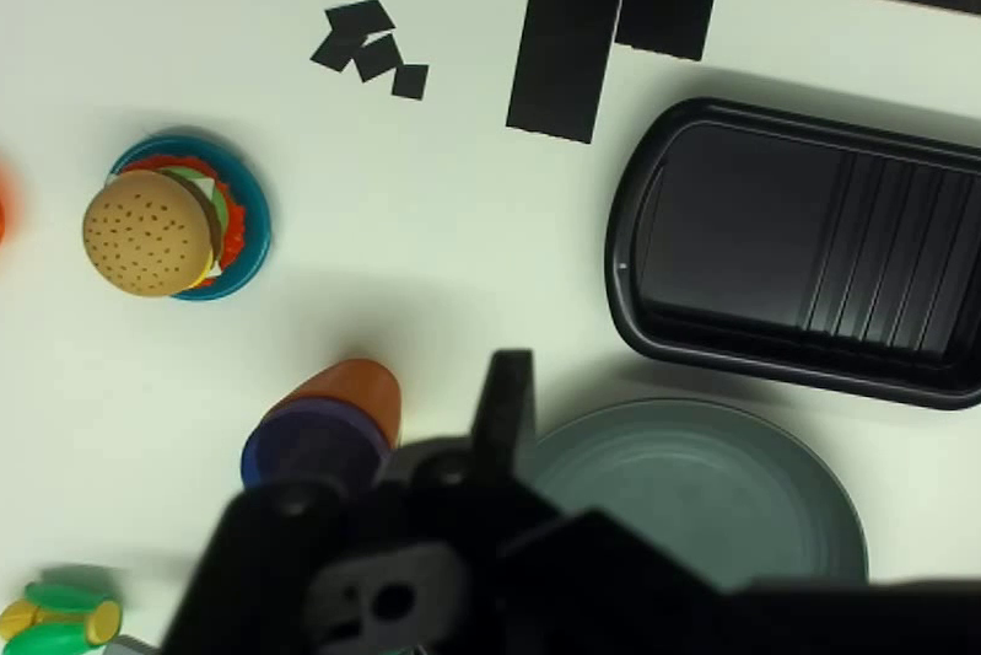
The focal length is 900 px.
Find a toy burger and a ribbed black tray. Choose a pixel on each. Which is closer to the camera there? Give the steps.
Toy burger: at (154, 231), depth ≈ 47.1 cm
Ribbed black tray: at (834, 254), depth ≈ 53.1 cm
Compare the depths: 47.1 < 53.1
Closer to the camera: toy burger
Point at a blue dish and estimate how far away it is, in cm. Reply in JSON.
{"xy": [259, 225], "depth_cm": 52.4}
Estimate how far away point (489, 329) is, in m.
0.550
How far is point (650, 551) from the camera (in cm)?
9.3
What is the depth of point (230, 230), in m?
0.510
